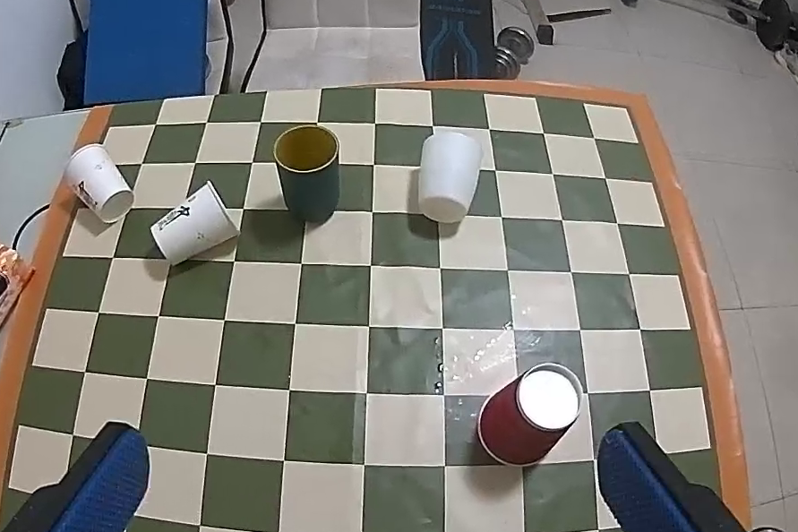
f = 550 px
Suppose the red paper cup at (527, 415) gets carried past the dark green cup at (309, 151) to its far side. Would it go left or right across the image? Left
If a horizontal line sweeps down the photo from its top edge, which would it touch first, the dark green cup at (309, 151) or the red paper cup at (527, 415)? The dark green cup
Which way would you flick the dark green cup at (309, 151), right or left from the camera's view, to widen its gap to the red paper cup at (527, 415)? Left
